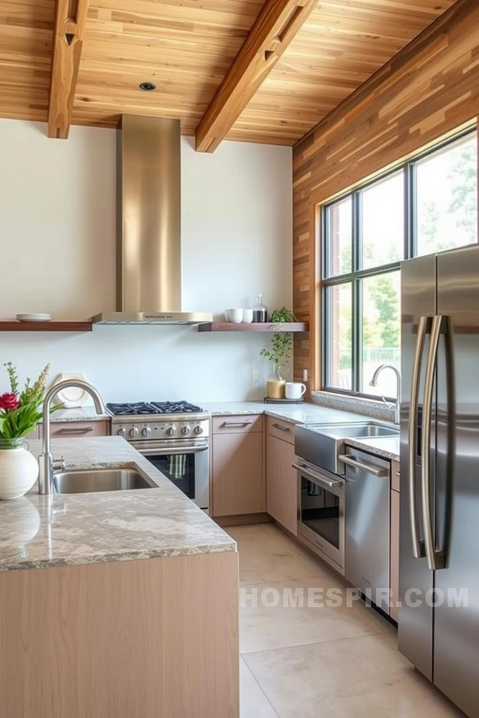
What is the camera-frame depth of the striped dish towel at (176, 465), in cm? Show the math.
Opposite edges: (177, 454), (177, 479)
Physical span parallel to the image plane ~ 18.2 cm
Span in pixels = 479 - 454 = 25 px
Focal length ~ 610 px
Distance from the camera = focal length * physical span / span in pixels = 610 * 18.2 / 25 = 444.1 cm
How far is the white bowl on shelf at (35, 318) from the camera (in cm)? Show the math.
Opposite edges: (15, 318), (51, 318)
Physical span parallel to the image plane ~ 26.3 cm
Span in pixels = 51 - 15 = 36 px
Distance from the camera = focal length * physical span / span in pixels = 610 * 26.3 / 36 = 445.6 cm
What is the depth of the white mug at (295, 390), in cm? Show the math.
Opposite edges: (284, 390), (306, 390)
Physical span parallel to the image plane ~ 17.7 cm
Span in pixels = 306 - 284 = 22 px
Distance from the camera = focal length * physical span / span in pixels = 610 * 17.7 / 22 = 490.8 cm
